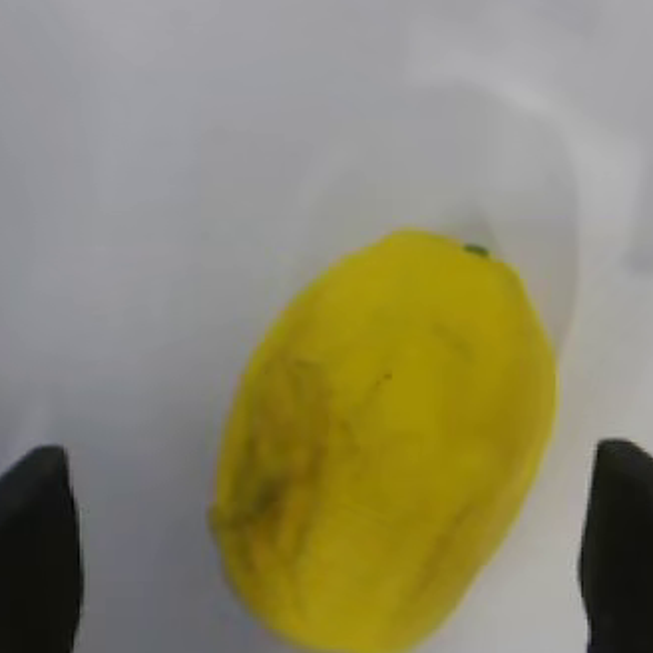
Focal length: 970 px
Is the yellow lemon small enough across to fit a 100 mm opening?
yes
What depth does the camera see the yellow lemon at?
136 mm
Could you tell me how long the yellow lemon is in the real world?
66 mm
